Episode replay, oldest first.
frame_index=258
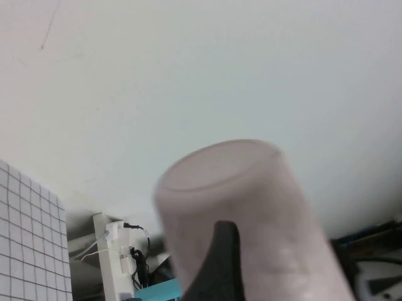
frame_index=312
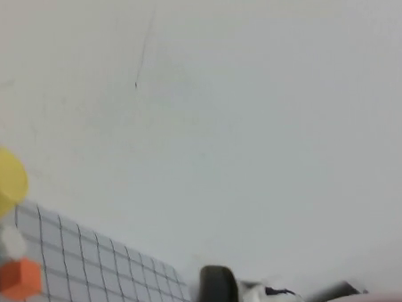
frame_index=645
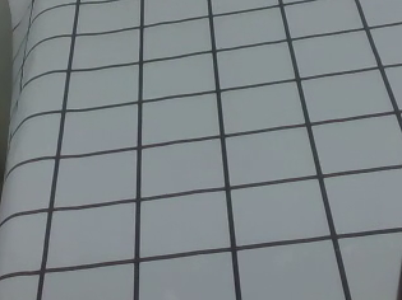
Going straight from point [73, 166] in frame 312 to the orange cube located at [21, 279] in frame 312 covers 16.2 cm.
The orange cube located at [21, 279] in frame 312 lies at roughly 63.4 cm from the camera.
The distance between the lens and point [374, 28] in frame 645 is 49.4 cm.
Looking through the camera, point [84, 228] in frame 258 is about 115.9 cm away.
